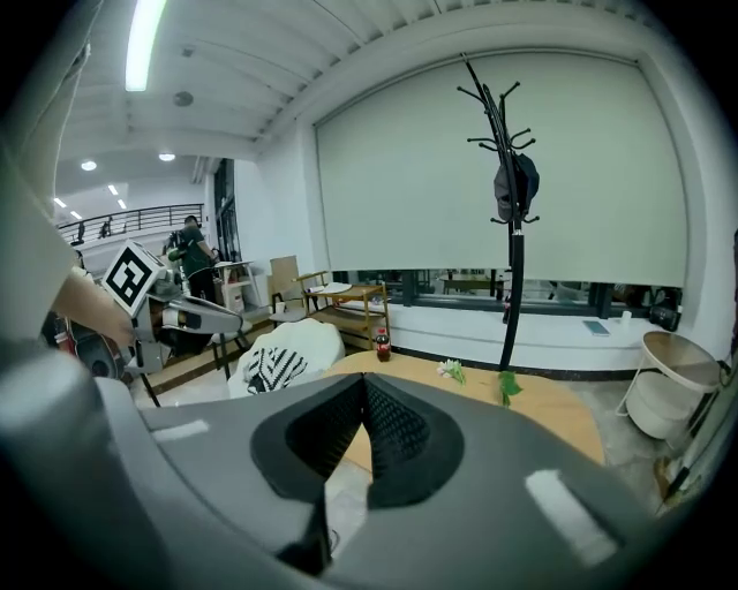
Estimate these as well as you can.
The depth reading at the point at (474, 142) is 89.8 cm.
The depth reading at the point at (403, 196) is 131.7 cm.
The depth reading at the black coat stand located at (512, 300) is 65.3 cm.
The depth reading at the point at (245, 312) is 228.1 cm.
